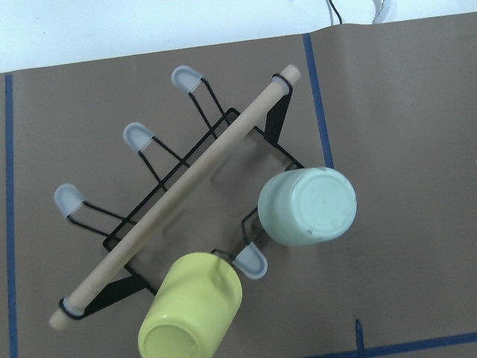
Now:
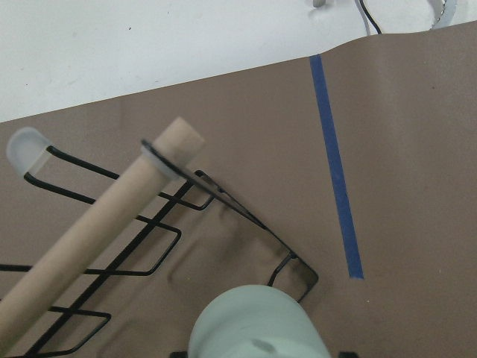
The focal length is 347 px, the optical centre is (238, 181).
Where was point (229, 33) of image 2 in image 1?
[223, 9]
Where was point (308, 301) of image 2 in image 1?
hidden
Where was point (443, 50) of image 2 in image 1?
[384, 37]
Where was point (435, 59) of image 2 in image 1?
[379, 43]
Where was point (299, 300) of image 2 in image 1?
hidden
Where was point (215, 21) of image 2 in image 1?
out of view
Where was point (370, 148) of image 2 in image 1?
[336, 101]
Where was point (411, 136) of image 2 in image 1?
[362, 94]
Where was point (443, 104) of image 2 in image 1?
[382, 73]
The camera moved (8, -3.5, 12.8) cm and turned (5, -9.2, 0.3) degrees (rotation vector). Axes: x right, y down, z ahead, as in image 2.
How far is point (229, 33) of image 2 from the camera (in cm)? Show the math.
Match in image 1: (223, 9)
Lens distortion: small
Corrected for the turn = (223, 9) rotated by (-5, 9.2, -0.3) degrees = (278, 44)
Parallax in x = 278 - 229 = 49 px
Pixels from centre = 278 - 238 = 40 px
Depth = (focal length * move right - pixels from centre * move ahead) / parallax = (347 * 8 - 40 * 12.8) / 49 = (2776 - 512) / 49 = 2264 / 49 = 46.2 cm
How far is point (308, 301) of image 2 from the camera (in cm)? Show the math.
Match in image 1: hidden, so can't triangulate
Depth by eye: about 26.4 cm
